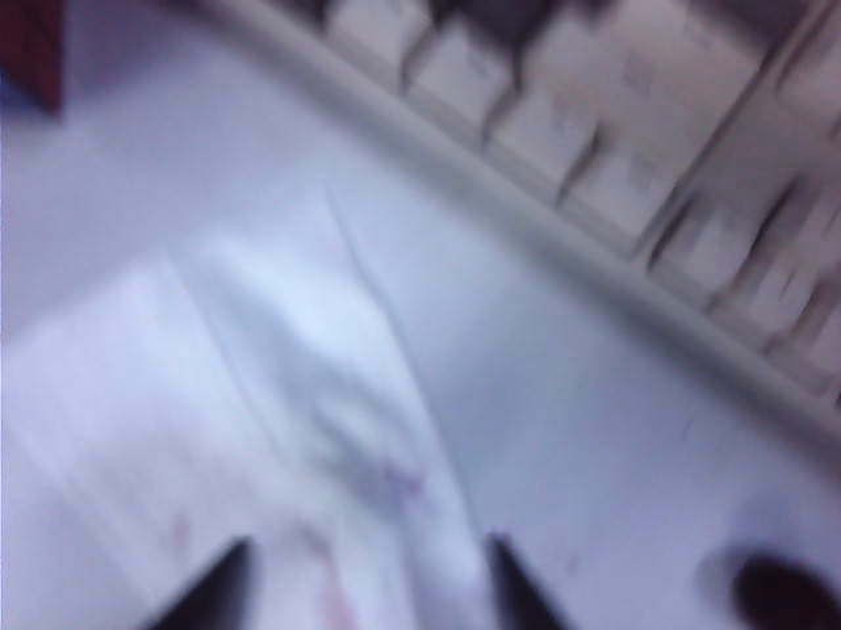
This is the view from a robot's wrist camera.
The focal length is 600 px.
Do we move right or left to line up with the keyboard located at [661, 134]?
Relative to the gripper, the keyboard is on the right.
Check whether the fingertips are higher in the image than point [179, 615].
Yes.
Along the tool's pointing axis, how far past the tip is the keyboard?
Along the gripper's pointing direction, the keyboard lies ahead of the fingertips by 91 millimetres.
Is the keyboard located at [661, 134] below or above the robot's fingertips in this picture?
In the picture, the keyboard located at [661, 134] is above the robot's fingertips.
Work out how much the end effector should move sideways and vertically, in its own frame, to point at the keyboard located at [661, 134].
To center the keyboard located at [661, 134] on the tool axis, the gripper moves 66 millimetres right and 41 millimetres up.
